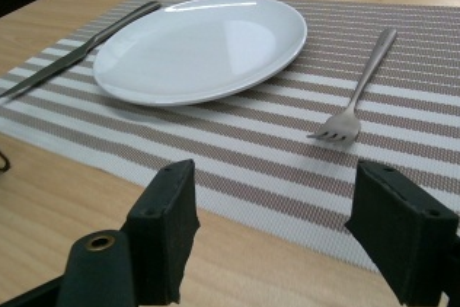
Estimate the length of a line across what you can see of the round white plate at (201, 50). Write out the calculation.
True size ≈ 19.4 cm
Edge pixels: (95, 74), (305, 27)
Size in the image = √((305 - 95)² + (74 - 27)²) = 215 px
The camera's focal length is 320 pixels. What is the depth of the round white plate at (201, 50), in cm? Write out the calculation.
Distance from the camera = focal length × true size / size in the image = 320 × 19.4 / 215 = 28.9 cm
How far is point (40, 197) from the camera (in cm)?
21.3
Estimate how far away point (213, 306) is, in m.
0.149
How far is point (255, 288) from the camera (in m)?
0.152
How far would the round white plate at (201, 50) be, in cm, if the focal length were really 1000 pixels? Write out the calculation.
Distance from the camera = focal length × true size / size in the image = 1000 × 19.4 / 215 = 90.2 cm
